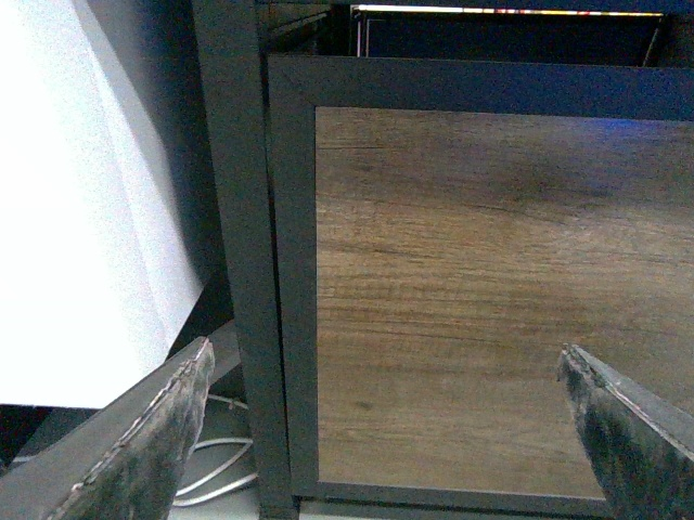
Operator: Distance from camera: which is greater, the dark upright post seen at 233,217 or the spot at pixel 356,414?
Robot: the spot at pixel 356,414
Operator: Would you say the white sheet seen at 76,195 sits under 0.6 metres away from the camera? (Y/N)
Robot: Y
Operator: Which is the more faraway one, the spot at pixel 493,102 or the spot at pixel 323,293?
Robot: the spot at pixel 323,293
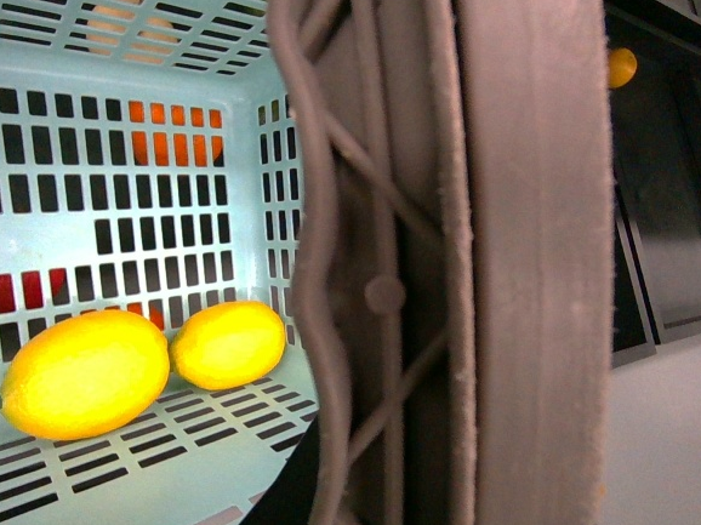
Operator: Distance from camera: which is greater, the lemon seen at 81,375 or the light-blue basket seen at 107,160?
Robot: the light-blue basket
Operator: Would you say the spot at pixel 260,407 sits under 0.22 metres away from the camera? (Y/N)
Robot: N
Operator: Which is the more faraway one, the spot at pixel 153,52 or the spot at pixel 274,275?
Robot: the spot at pixel 274,275
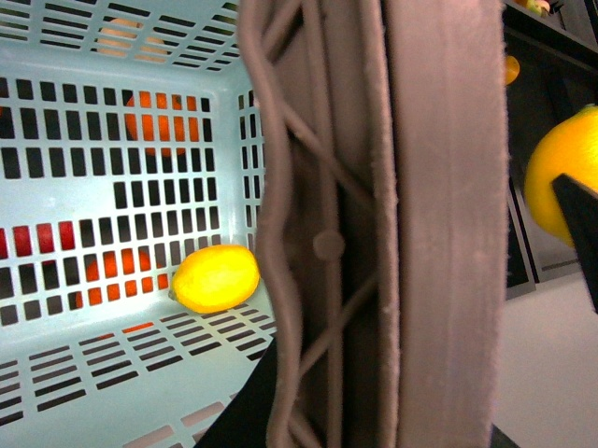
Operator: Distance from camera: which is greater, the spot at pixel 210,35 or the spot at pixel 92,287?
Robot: the spot at pixel 92,287
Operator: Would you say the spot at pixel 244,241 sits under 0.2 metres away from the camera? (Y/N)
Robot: N
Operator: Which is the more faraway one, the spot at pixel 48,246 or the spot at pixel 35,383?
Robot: the spot at pixel 48,246
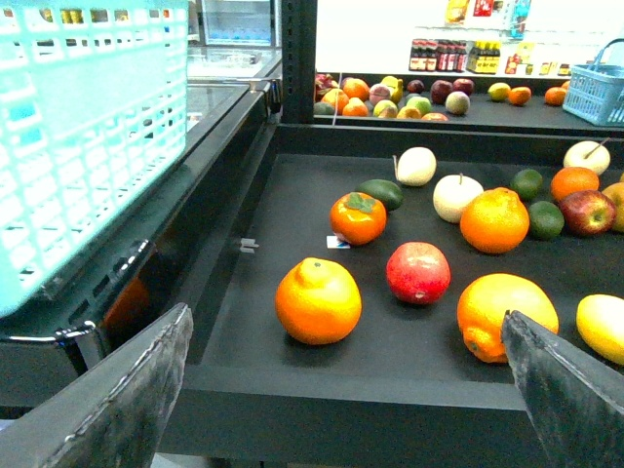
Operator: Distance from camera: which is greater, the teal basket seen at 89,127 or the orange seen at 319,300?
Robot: the orange
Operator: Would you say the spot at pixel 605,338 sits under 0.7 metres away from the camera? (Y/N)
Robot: Y
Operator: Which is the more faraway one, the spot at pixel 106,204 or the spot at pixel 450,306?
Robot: the spot at pixel 450,306
